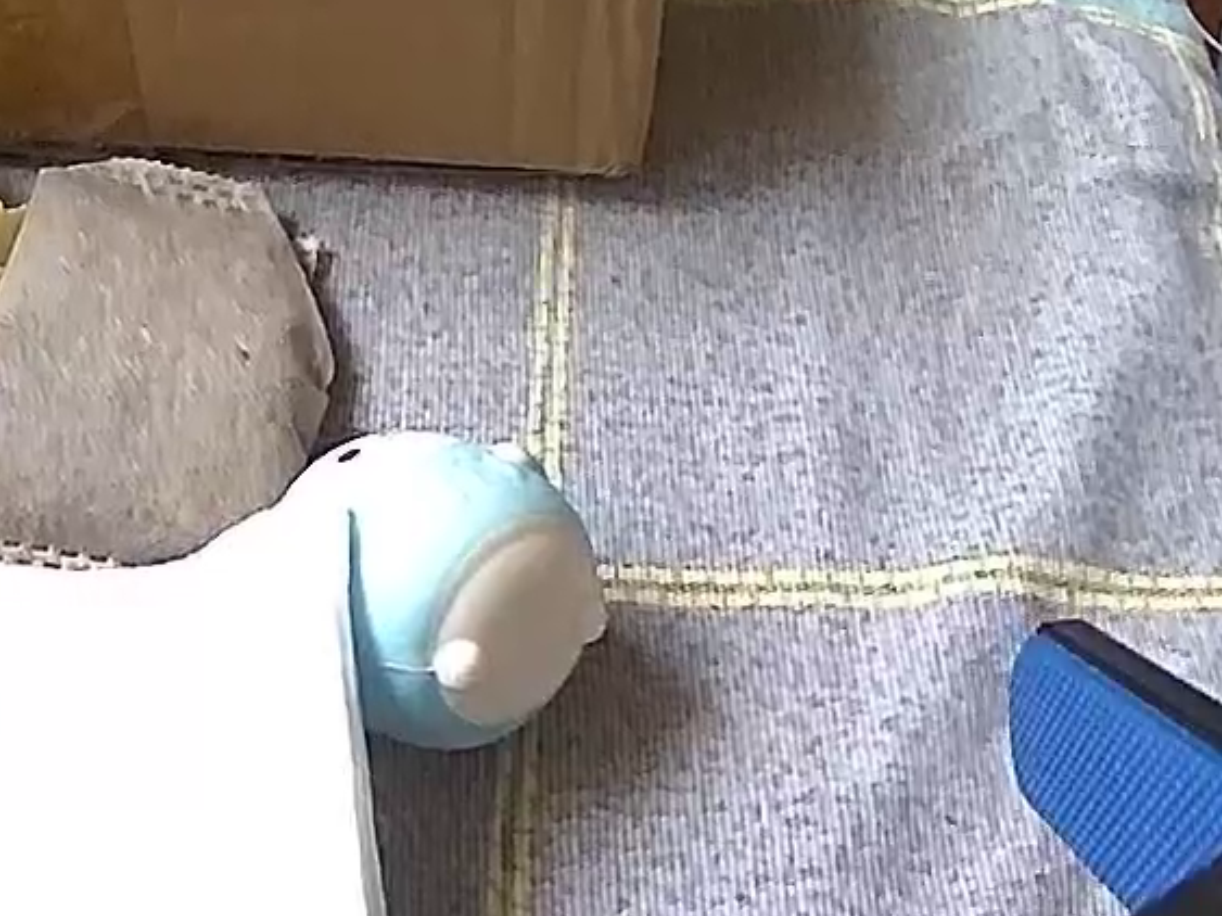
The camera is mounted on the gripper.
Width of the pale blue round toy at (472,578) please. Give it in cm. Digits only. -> 3.6
